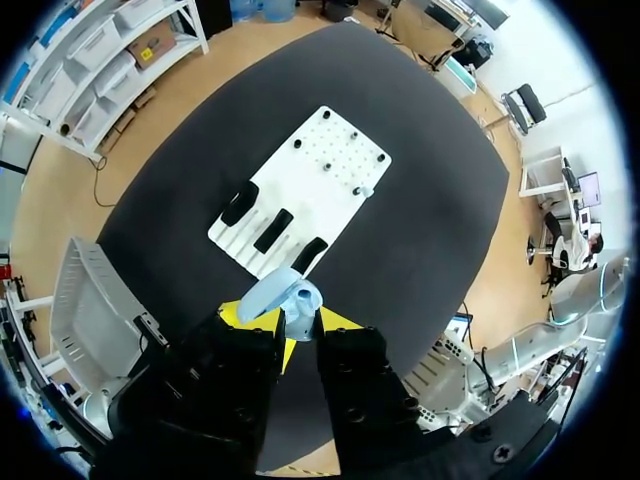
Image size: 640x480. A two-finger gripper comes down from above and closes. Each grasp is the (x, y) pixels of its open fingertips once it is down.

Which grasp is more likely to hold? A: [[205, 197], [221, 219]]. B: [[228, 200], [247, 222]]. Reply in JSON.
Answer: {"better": "B", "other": "finger_hits_object"}

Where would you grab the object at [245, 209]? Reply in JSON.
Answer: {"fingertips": [[230, 195], [254, 217]]}

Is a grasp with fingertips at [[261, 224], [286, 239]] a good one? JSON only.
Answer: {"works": true}

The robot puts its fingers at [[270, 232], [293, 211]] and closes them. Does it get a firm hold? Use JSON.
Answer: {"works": false, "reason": "slips"}

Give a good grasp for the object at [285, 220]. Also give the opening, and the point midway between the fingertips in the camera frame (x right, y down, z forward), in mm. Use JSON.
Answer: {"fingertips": [[262, 222], [284, 241]], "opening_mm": 42, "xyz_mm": [-48, -2, 300]}

